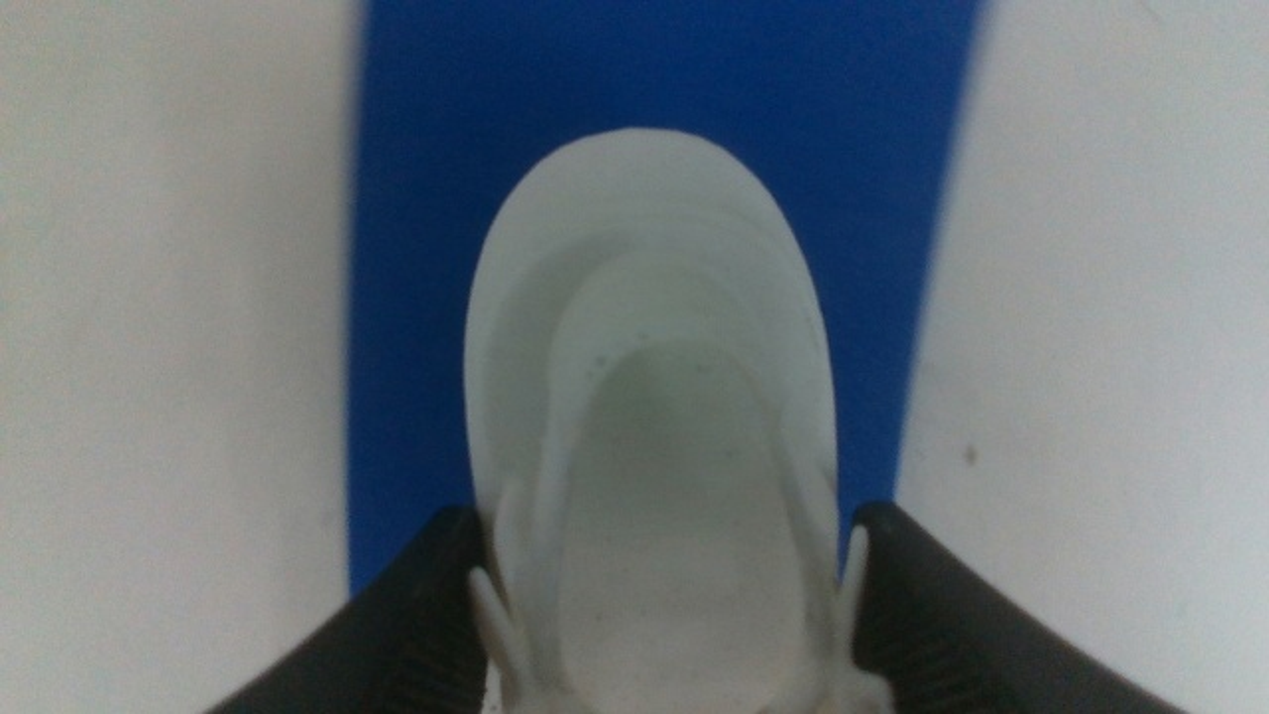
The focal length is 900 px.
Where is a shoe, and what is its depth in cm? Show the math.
Location: (645, 298)
Endpoints: (473, 469), (833, 406)
Size in the image = √((833 − 473)² + (469 − 406)²) = 365 px
True size ≈ 6.0 cm
Depth = focal length × true size ÷ size in the image = 900 × 6.0 ÷ 365 = 14.8 cm
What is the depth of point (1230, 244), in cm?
14.0
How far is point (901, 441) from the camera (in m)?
0.151
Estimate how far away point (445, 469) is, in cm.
15.5
